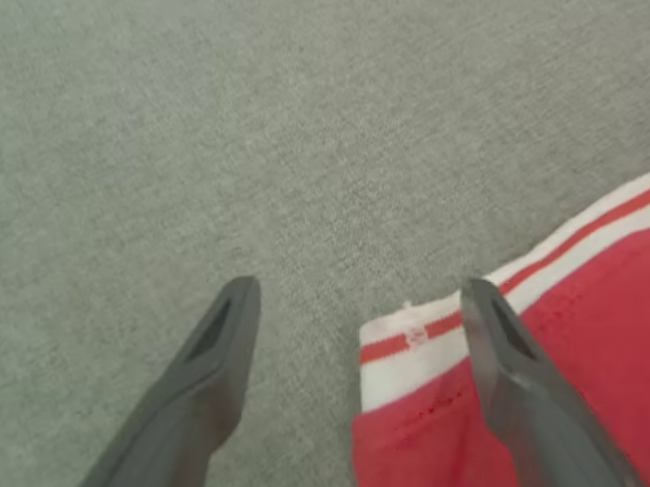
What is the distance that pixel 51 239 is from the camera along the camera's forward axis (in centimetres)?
13.0

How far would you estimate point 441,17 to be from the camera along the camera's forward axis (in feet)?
0.571

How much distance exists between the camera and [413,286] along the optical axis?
4.84 inches

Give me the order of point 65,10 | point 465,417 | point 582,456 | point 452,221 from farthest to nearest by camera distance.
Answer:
point 65,10 > point 452,221 > point 465,417 > point 582,456

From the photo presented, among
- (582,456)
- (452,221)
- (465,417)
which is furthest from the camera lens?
(452,221)

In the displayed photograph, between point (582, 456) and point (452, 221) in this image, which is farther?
point (452, 221)

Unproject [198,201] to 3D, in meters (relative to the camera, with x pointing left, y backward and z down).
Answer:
(0.034, -0.136, -0.011)

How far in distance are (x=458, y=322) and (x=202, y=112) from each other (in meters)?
0.096

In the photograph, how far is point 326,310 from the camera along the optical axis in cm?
12.0

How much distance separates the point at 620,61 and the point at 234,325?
6.07 inches

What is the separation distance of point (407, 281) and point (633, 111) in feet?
0.310

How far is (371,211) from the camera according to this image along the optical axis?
0.439 feet

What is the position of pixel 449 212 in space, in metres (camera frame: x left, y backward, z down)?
(-0.033, -0.134, -0.008)

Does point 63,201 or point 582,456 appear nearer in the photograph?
point 582,456

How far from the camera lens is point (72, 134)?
0.488 ft

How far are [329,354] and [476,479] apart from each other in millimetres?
42

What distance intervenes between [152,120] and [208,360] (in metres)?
0.092

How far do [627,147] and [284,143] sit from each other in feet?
0.330

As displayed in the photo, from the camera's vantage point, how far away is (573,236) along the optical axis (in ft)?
0.425

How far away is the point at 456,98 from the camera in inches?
6.07

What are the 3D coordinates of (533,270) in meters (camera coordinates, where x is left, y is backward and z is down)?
(-0.053, -0.126, 0.007)

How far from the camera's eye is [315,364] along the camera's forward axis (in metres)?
0.114

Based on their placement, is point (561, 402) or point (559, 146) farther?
point (559, 146)
